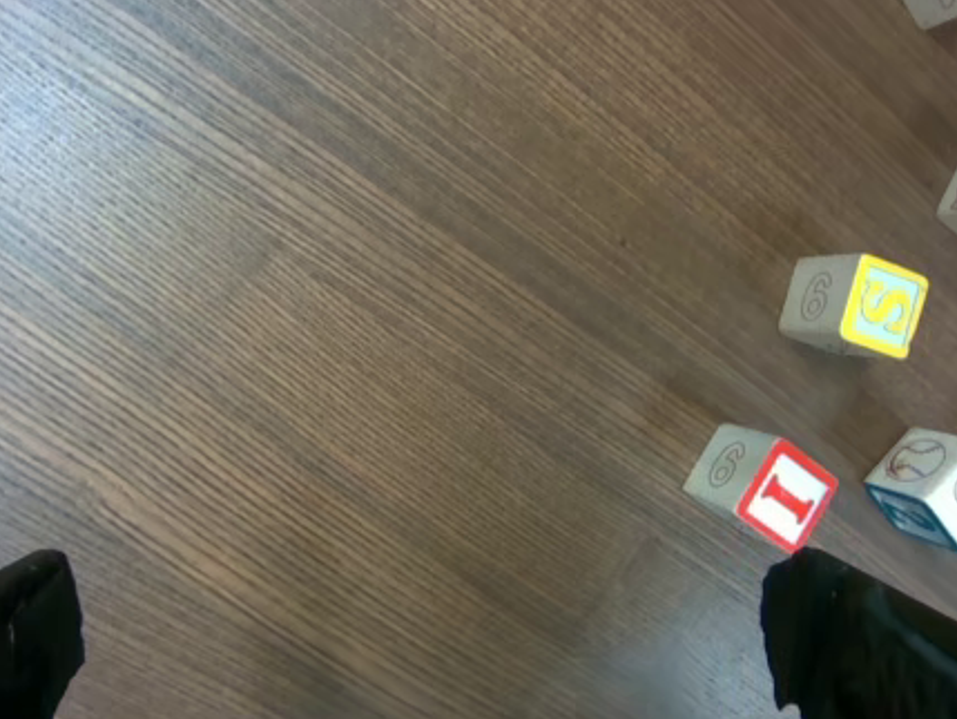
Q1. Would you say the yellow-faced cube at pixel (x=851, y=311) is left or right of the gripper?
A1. right

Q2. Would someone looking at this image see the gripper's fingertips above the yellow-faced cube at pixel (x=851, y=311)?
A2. no

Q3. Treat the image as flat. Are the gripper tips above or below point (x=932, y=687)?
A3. above

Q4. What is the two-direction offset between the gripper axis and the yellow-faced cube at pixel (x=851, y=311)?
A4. 5.5 inches to the right; 1.1 inches down

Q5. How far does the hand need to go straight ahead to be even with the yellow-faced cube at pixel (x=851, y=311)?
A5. 5.8 inches

